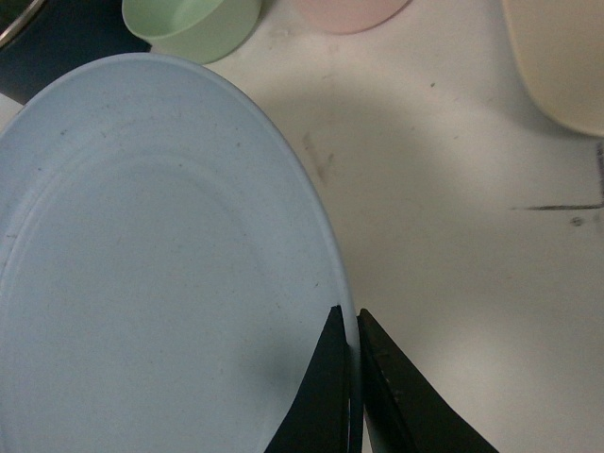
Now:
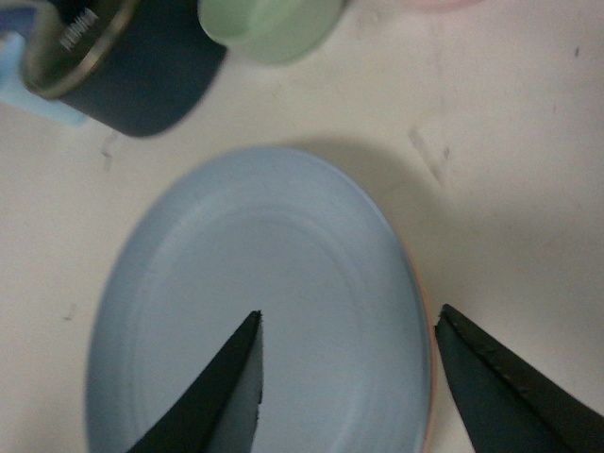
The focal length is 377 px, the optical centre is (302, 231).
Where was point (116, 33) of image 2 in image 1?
[29, 13]
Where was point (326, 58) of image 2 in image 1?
[240, 63]
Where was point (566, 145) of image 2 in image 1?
[418, 159]
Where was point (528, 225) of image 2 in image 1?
[385, 221]
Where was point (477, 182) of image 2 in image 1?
[351, 184]
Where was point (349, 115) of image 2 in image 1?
hidden
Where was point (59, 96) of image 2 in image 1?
out of view
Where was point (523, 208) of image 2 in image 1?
[383, 207]
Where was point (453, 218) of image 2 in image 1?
[330, 213]
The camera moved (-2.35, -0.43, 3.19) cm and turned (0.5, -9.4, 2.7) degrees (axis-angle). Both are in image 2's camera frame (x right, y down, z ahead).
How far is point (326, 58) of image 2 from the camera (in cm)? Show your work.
In image 1: (240, 63)
Lens distortion: small
Without the rotation = (240, 63) rotated by (-0.5, 9.4, -2.7) degrees = (295, 71)
Shift in x = 295 − 326 = -31 px
Pixels from centre = 295 − 302 = -7 px
Depth = (focal length × move right − pixels from centre × move ahead) ÷ shift = (377 × (-2.35) − (-7) × 3.19) ÷ (-31) = (-885.95 − (-22.33)) ÷ (-31) = -863.62 ÷ (-31) = 27.9 cm
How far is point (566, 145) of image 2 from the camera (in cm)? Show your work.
In image 1: (418, 159)
Lens distortion: small
Without the rotation = (418, 159) rotated by (-0.5, 9.4, -2.7) degrees = (486, 150)
Shift in x = 486 − 566 = -80 px
Pixels from centre = 486 − 302 = 184 px
Depth = (focal length × move right − pixels from centre × move ahead) ÷ shift = (377 × (-2.35) − 184 × 3.19) ÷ (-80) = (-885.95 − 586.96) ÷ (-80) = -1472.91 ÷ (-80) = 18.4 cm
